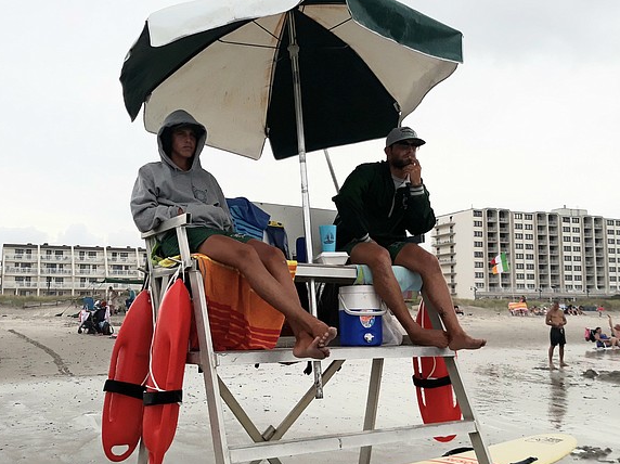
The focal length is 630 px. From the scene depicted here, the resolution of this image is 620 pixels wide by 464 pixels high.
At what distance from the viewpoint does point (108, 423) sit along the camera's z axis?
3130 millimetres

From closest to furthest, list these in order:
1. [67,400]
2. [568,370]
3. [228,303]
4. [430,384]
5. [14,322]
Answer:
[228,303], [430,384], [67,400], [568,370], [14,322]

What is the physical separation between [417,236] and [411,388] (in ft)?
25.1

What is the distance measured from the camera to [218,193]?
358 cm

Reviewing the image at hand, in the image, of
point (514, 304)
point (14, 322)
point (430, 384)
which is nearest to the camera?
point (430, 384)

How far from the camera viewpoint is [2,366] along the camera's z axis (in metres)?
14.5

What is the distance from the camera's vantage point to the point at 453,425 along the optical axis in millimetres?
2816

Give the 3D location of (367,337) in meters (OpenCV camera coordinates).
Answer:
(0.28, 0.51, 3.02)

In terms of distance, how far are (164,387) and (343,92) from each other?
2398mm

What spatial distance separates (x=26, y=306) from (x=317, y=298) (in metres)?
59.2

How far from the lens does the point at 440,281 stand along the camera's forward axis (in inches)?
125

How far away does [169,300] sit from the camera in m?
2.68

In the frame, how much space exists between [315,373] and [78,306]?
53.1 meters

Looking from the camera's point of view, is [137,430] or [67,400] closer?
[137,430]

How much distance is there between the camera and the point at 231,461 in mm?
2303

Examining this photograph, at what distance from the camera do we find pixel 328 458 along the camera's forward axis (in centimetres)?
564

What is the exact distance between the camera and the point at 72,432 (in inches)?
278

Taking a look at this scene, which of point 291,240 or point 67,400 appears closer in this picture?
point 291,240

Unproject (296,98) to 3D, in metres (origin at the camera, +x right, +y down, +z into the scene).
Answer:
(-0.08, -0.82, 3.83)

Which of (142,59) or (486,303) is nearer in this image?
(142,59)

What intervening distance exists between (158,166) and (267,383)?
878cm

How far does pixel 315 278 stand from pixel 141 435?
1.15 metres

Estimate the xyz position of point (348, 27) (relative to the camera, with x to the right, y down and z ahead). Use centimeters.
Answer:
(24, -126, 388)
